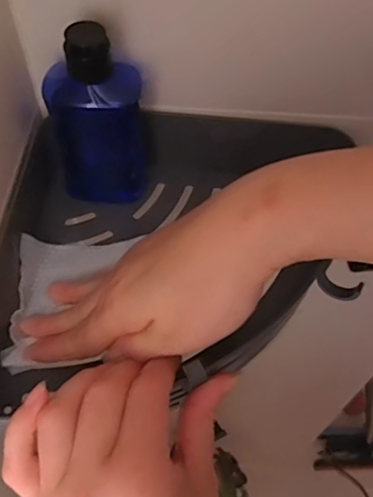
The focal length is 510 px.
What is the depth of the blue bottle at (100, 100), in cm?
34.2
